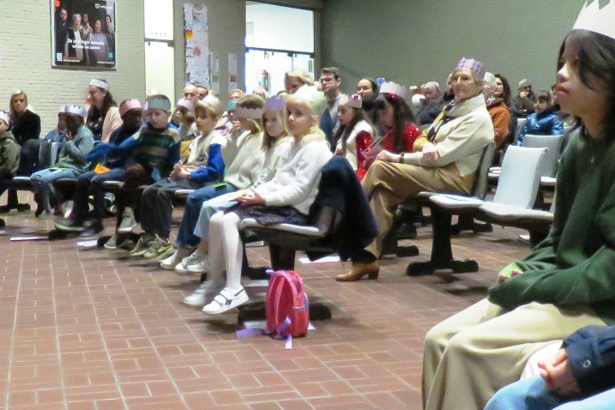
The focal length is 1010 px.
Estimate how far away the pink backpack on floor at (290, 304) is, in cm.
533.2
